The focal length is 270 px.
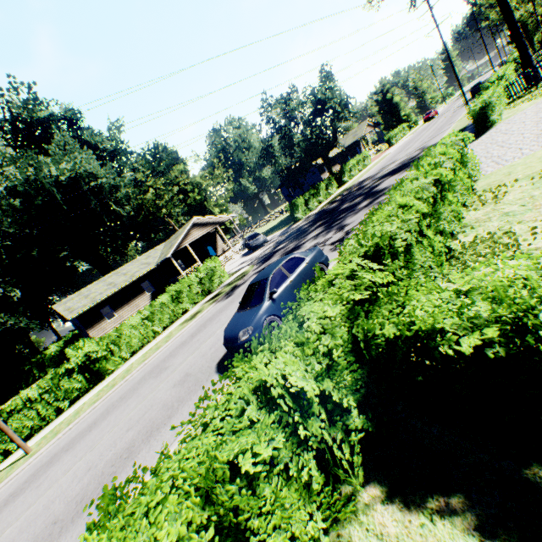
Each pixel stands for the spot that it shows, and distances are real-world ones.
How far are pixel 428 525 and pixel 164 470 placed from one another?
2726 millimetres

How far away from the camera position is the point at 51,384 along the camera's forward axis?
14484 millimetres

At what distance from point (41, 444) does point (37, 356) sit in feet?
109

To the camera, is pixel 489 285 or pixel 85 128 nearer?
pixel 489 285

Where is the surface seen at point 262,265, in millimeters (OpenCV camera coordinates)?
(-648, -401, 19734)

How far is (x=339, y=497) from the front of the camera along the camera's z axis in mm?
3475

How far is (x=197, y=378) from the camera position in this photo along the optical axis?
898 centimetres

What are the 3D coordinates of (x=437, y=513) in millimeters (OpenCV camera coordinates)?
(1732, 2525, 2820)

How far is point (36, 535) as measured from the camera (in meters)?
6.38

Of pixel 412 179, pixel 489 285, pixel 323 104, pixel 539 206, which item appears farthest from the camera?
pixel 323 104

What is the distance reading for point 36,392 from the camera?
46.4 feet

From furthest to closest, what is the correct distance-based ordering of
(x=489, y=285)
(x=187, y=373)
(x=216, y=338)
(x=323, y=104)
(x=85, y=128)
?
(x=85, y=128), (x=323, y=104), (x=216, y=338), (x=187, y=373), (x=489, y=285)

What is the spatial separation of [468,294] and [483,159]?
12473mm

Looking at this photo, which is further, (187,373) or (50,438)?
(50,438)

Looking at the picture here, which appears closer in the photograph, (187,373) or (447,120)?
(187,373)

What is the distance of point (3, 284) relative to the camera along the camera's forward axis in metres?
32.8

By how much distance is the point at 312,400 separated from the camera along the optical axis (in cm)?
329

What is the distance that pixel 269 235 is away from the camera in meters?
34.8

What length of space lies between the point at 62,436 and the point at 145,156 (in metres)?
49.4

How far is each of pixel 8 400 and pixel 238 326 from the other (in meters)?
47.6

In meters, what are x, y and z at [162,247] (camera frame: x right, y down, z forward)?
(-15.38, -3.29, 38.31)

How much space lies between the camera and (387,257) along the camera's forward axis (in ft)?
16.1

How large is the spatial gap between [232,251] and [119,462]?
95.6 feet
